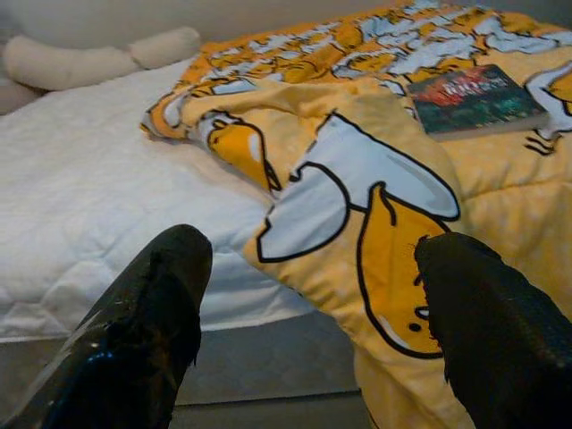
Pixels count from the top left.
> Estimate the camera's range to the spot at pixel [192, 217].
0.473 m
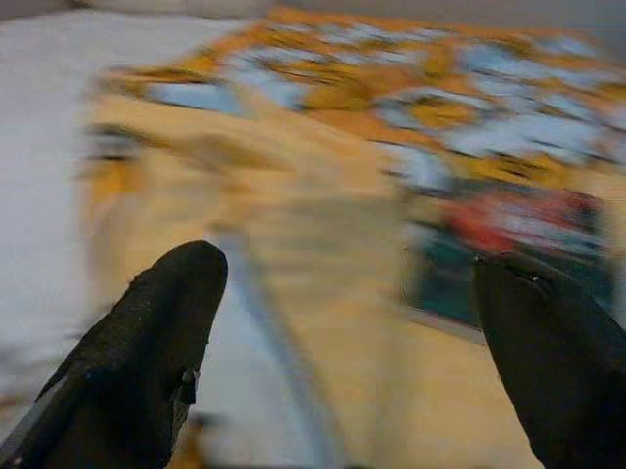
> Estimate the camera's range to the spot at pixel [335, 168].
0.292 m
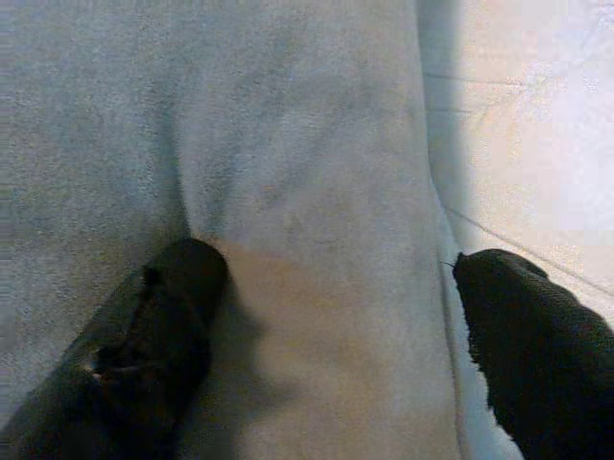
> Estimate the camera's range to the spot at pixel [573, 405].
0.062 m
